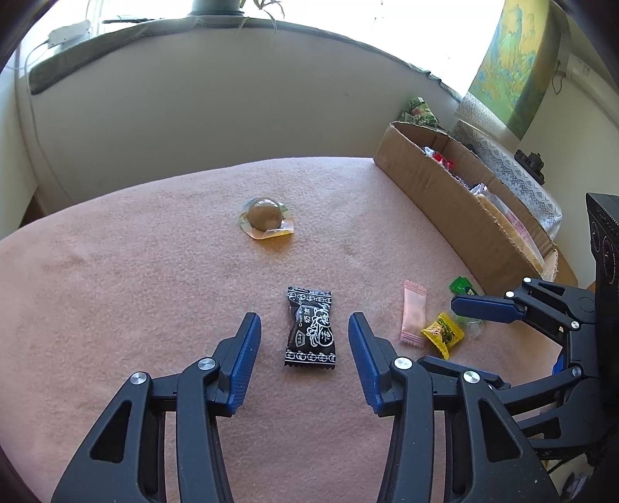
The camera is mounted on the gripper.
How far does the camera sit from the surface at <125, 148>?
roughly 40.6 centimetres

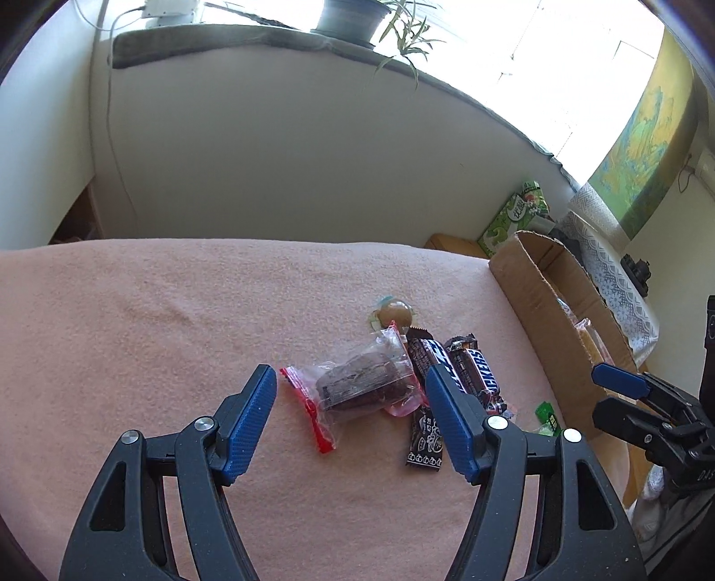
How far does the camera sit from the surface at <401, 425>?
roughly 16.2 centimetres

